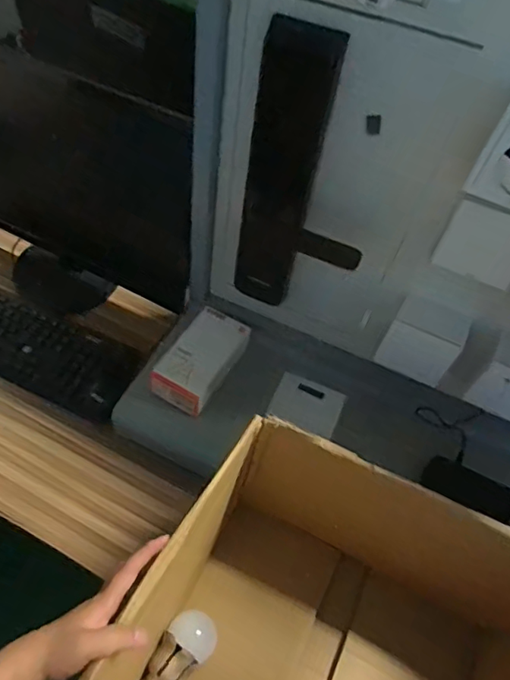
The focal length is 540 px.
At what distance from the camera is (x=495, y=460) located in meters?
0.759

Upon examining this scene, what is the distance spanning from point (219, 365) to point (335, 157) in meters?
0.324

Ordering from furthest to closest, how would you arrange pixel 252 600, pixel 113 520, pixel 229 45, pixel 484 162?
pixel 113 520
pixel 252 600
pixel 229 45
pixel 484 162

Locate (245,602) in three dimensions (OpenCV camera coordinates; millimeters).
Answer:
(-13, 351, 695)

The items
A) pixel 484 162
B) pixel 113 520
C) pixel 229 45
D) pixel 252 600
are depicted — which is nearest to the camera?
pixel 484 162

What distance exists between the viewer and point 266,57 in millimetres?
563

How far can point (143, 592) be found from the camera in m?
0.456

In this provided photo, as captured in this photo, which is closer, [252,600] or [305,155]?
[305,155]

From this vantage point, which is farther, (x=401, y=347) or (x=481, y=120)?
(x=401, y=347)

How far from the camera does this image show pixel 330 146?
2.018ft

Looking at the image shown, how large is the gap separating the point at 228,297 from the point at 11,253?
1.622ft

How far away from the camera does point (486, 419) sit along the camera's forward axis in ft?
2.555

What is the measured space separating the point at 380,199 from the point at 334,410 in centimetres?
33.0

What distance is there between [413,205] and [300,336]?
0.911 feet

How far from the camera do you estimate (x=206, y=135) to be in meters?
0.668

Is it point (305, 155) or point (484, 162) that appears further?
point (305, 155)

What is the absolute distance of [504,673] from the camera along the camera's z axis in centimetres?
62.6

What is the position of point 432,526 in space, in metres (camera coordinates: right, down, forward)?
(0.241, 0.256, 0.740)

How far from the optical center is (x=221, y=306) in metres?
0.836

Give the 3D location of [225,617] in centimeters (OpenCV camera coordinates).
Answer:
(-3.9, 35.8, 66.5)

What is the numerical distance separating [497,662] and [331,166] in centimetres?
61.1

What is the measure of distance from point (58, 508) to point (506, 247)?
0.706 metres

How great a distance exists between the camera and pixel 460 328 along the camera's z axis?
692 millimetres
